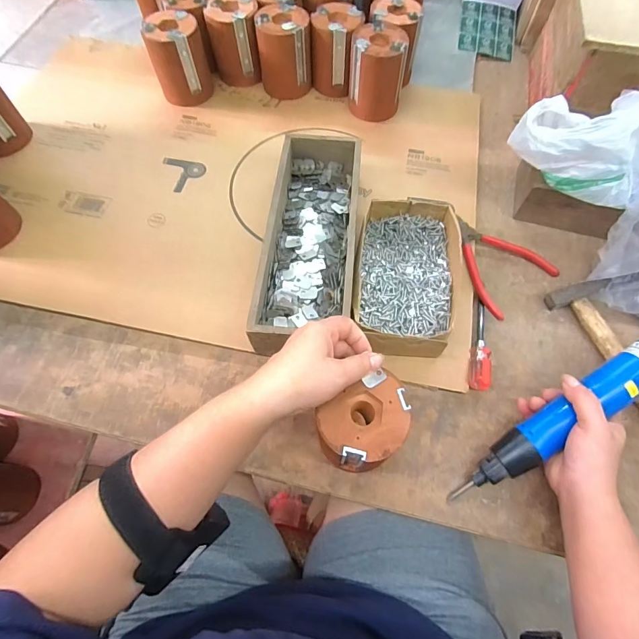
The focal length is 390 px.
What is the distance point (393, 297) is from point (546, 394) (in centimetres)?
18.2

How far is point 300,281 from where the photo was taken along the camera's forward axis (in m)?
0.440

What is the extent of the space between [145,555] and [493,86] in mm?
784

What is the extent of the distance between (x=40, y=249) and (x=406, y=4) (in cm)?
61.3

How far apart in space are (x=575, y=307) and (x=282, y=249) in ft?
1.156

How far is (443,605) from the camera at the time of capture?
379 mm

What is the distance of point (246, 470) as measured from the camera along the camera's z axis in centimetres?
39.9

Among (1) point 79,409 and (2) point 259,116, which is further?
(2) point 259,116

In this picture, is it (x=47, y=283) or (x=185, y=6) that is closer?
(x=47, y=283)

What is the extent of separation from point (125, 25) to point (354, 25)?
1.495 ft

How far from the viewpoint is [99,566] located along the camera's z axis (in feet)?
0.775

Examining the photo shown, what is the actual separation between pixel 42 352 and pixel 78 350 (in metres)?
0.040

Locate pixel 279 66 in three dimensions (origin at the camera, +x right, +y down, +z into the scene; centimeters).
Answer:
(-6.0, -38.3, 57.6)

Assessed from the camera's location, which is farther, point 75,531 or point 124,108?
point 124,108

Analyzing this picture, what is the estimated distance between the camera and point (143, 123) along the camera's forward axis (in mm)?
600

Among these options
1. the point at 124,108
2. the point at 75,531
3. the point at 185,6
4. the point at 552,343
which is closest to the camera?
the point at 75,531

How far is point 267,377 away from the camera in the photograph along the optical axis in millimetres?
283

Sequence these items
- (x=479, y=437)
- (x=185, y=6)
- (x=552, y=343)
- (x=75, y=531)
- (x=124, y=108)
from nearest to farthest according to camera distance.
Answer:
(x=75, y=531) → (x=479, y=437) → (x=552, y=343) → (x=185, y=6) → (x=124, y=108)

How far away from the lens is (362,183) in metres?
0.541

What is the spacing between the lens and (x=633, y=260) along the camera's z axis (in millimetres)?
413

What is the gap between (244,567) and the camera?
43.3 cm

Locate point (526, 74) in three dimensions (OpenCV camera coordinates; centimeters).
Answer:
(36.2, -42.9, 65.5)

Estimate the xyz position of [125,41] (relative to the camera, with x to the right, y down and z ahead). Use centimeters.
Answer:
(-34.9, -50.1, 69.3)
